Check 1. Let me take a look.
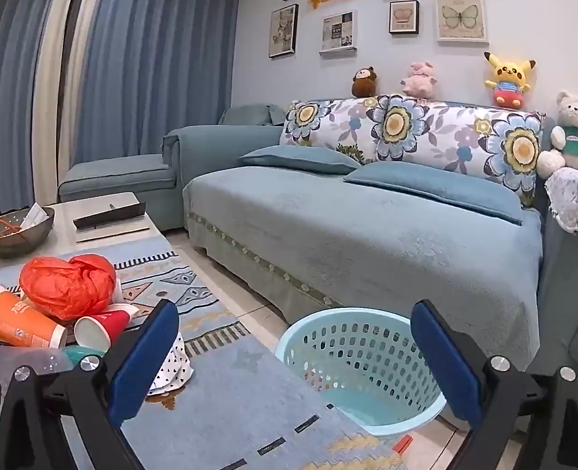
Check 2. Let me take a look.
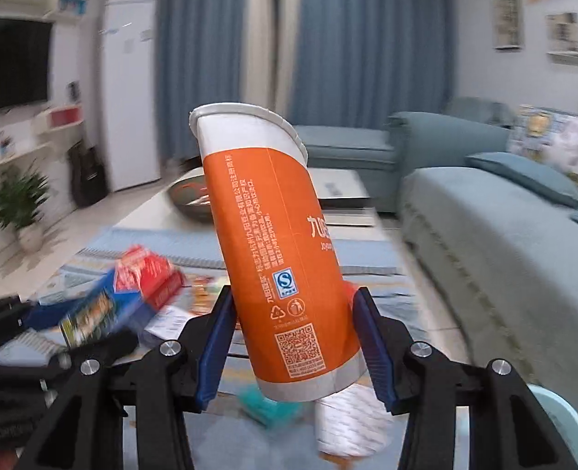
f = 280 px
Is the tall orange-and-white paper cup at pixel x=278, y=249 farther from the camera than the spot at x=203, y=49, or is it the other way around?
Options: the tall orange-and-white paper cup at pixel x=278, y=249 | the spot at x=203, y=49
the spot at x=203, y=49
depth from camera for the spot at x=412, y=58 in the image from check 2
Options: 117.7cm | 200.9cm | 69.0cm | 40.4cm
200.9cm
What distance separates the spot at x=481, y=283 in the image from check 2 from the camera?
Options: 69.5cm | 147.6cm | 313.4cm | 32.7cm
69.5cm
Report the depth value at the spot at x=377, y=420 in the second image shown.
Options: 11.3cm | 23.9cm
23.9cm
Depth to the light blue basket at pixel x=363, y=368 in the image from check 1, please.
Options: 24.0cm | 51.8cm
51.8cm
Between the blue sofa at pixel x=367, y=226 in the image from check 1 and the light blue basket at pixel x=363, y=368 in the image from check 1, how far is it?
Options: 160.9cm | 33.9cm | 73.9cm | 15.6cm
33.9cm
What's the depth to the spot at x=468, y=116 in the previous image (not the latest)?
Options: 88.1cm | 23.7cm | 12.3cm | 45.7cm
88.1cm
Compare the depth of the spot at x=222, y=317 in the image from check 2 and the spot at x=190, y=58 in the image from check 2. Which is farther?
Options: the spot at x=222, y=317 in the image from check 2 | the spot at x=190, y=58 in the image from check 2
the spot at x=190, y=58 in the image from check 2
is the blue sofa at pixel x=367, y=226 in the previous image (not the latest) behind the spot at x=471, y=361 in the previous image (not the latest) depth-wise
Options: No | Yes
Yes
